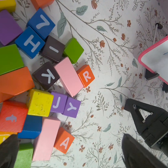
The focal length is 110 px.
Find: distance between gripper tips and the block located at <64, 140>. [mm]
I estimate 104 millimetres.

